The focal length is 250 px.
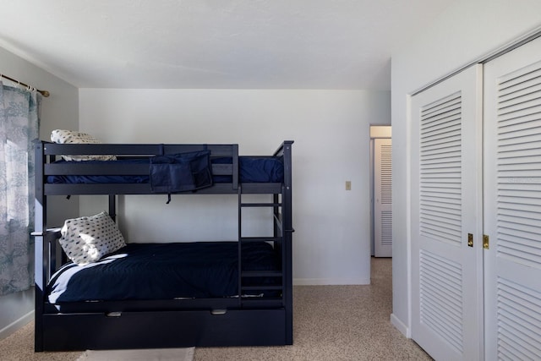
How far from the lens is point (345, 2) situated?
1.54 metres

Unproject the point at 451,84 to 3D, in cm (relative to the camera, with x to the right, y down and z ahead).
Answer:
(115, -61, 159)

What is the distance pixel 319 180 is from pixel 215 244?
145 cm

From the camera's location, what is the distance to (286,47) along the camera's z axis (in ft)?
6.89

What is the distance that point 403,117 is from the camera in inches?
80.5

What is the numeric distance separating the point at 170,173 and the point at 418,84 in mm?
1943

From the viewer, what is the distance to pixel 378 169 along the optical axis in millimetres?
4145

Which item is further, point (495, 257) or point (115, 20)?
point (115, 20)

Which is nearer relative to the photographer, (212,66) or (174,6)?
(174,6)

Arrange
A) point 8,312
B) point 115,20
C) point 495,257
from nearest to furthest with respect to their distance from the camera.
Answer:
point 495,257 → point 115,20 → point 8,312

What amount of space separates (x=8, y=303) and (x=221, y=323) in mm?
1827

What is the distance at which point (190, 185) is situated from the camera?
184 centimetres

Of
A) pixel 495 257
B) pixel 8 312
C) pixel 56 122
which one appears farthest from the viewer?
pixel 56 122

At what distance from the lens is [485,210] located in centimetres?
141

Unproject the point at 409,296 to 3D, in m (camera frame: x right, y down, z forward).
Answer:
(1.11, 0.92, 2.01)

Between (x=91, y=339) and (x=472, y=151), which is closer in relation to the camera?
(x=472, y=151)

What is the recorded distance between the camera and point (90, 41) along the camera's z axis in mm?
1984

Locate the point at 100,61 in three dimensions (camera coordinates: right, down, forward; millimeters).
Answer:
(-1576, -1102, 2328)

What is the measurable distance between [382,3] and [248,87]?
1.73 m

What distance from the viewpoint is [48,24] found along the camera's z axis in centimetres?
176

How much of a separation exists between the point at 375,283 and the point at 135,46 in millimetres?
3558

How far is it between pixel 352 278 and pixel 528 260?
2.11 metres

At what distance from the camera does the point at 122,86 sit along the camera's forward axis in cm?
297
